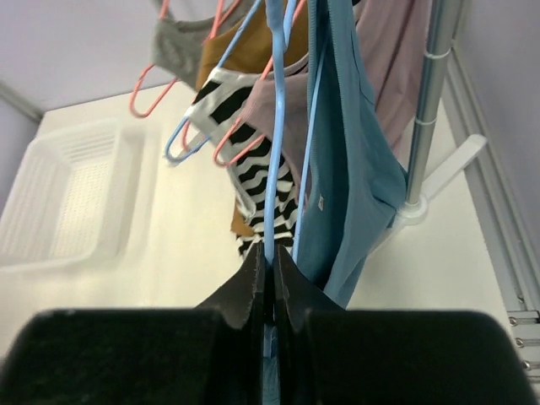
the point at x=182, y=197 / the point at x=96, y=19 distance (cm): 46.0
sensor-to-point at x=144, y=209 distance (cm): 74.9
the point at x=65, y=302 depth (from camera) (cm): 69.6
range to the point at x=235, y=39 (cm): 34.8
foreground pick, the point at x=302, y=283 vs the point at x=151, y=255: point at x=302, y=283
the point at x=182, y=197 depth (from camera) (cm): 73.7
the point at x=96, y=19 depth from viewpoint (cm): 75.5
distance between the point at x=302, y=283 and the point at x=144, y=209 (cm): 72.0
